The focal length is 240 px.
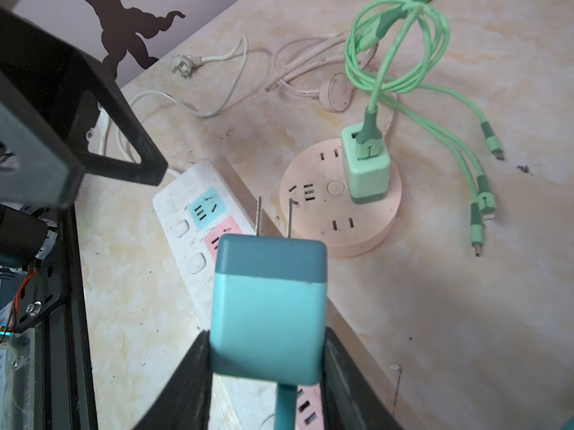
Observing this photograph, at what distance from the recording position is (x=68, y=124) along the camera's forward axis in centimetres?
12.8

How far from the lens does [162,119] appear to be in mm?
363

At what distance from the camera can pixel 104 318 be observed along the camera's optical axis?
245 millimetres

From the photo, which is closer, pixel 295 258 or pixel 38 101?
pixel 295 258

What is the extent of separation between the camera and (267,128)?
300mm

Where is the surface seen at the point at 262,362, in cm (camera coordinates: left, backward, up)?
(0.9, -8.2, -4.6)

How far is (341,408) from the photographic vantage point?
7.4cm

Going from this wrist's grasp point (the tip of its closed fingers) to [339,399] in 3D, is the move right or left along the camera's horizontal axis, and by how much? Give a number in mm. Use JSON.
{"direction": "right", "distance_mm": 25}

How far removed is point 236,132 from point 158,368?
257 millimetres

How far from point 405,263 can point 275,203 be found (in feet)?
0.416

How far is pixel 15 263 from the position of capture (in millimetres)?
262

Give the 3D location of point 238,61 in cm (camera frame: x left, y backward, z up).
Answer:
(8.0, -37.7, 23.5)

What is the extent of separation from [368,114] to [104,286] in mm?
311

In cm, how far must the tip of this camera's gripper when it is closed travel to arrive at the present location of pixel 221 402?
13.9

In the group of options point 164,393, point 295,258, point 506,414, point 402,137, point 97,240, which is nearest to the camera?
point 164,393

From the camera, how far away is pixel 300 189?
0.219 m

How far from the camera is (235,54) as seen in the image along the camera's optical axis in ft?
1.269

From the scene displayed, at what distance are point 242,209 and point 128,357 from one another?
171 millimetres

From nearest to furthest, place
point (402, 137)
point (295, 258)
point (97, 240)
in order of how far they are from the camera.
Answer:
point (295, 258), point (402, 137), point (97, 240)

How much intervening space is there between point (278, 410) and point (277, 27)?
0.466 m

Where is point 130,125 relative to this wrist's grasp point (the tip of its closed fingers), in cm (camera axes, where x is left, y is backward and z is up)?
(7.9, -3.2, 9.4)

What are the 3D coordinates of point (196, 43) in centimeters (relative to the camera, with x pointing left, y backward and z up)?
(17.4, -43.4, 30.8)

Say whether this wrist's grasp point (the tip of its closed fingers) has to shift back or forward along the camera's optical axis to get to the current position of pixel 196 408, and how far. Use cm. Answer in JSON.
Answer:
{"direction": "back", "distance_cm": 2.3}

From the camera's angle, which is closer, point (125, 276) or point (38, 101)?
point (38, 101)

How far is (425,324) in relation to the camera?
0.606 ft

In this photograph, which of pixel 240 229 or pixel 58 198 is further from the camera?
pixel 240 229

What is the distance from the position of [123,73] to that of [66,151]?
1.880 feet
